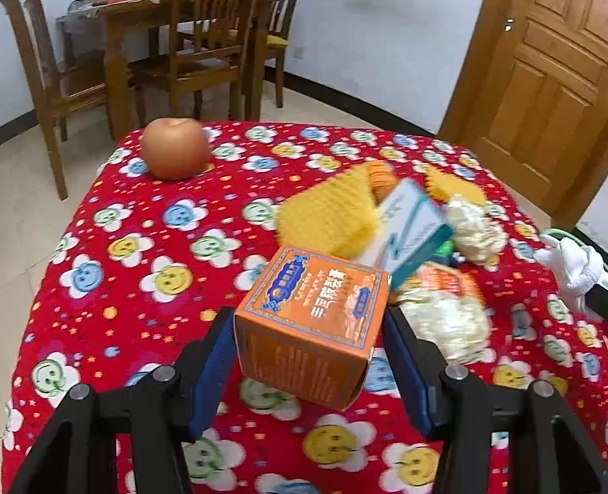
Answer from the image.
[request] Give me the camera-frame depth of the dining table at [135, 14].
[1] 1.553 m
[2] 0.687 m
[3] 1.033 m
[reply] 2
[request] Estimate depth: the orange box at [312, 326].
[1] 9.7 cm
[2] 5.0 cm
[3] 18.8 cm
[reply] 1
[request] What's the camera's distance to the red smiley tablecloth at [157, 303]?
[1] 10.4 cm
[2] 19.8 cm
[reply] 2
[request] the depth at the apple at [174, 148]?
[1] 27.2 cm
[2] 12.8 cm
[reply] 1
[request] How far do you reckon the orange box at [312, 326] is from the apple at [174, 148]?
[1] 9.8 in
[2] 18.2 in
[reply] 1
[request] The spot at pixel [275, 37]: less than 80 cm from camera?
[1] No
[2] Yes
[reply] 1
